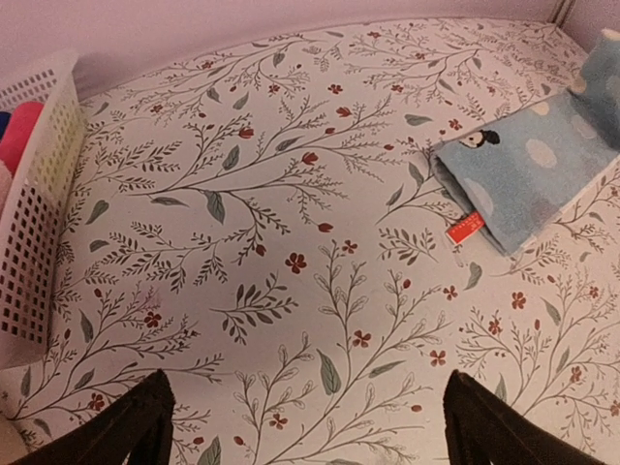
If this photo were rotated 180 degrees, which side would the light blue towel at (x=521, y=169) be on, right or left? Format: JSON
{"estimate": "left"}
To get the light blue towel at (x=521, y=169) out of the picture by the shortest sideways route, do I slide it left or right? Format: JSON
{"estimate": "right"}
